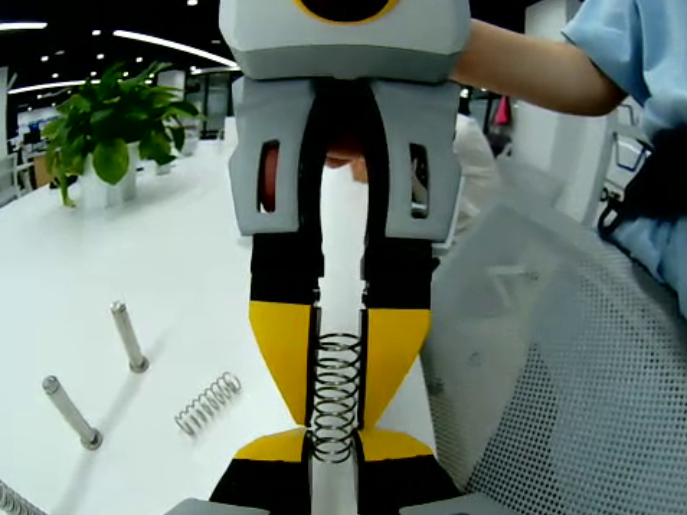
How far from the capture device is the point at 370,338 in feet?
0.318

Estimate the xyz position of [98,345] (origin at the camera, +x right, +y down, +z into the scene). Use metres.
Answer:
(-0.213, 0.072, 0.195)

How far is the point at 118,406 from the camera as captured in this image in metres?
0.153

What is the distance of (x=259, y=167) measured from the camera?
103mm

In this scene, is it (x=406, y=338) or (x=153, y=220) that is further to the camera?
(x=153, y=220)

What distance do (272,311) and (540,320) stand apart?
0.658 feet

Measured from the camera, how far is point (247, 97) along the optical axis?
0.101m

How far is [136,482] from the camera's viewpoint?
4.32 inches

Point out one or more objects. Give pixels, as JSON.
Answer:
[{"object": "mesh chair", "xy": [572, 384]}]

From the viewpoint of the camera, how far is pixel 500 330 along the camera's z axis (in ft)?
0.726

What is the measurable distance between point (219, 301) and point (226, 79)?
6.061 meters

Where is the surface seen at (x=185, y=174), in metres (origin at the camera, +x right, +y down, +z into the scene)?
(-0.452, -0.250, 0.780)

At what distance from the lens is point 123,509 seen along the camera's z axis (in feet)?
0.296

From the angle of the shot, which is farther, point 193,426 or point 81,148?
point 81,148

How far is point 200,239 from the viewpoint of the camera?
0.405m

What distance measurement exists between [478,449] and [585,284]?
0.467ft

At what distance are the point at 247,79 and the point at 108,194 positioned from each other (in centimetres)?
60.0

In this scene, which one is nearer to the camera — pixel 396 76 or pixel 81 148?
pixel 396 76
